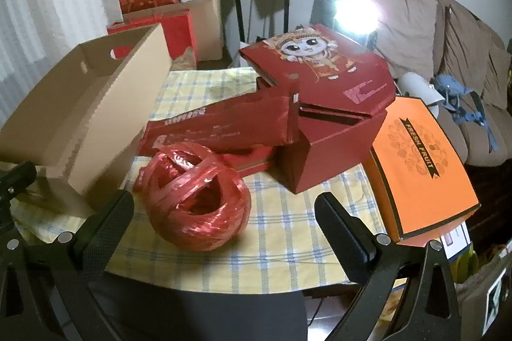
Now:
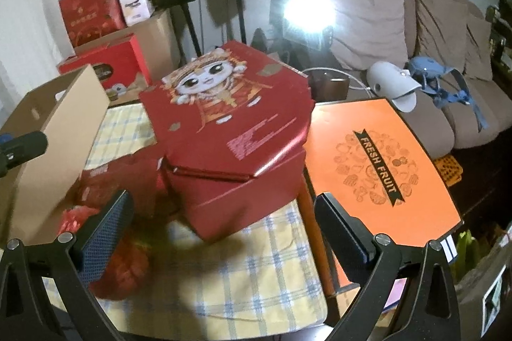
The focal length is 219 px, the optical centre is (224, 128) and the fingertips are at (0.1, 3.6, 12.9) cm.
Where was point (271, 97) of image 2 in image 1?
[364, 69]
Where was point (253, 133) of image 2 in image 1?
[359, 89]
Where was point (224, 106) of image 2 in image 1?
[329, 69]
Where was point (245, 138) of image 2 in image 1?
[355, 91]
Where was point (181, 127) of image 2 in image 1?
[299, 77]
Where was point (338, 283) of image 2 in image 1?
[402, 231]
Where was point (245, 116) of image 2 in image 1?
[349, 78]
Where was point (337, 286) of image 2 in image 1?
[401, 233]
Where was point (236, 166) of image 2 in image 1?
[355, 108]
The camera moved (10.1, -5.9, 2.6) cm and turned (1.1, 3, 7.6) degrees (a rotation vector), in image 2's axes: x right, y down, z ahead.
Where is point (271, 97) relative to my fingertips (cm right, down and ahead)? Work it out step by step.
Match in image 1: (364, 69)
Lens distortion: too large to triangulate
Depth ≈ 19.7 cm
Right of the camera ≈ 4.4 cm
Down from the camera ≈ -2.9 cm
From the fingertips = (right, down, depth) - fingertips = (4.4, -2.9, 19.7) - (0.1, 3.6, 12.9) = (4.3, -6.5, 6.8) cm
Would the fingertips close on that exact spot? no
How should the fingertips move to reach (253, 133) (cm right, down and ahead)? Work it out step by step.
Match in image 1: (359, 89)
Lens distortion: too large to triangulate
Depth ≈ 17.6 cm
Right of the camera = (x - centre x) · depth / focal length = (253 - 224) · 17.6 / 219 = 2.3 cm
Down from the camera = (y - centre y) · depth / focal length = (133 - 128) · 17.6 / 219 = 0.4 cm
From the fingertips = (right, down, depth) - fingertips = (2.3, 0.4, 17.6) - (0.1, 3.6, 12.9) = (2.2, -3.2, 4.7) cm
Would the fingertips close on that exact spot? no
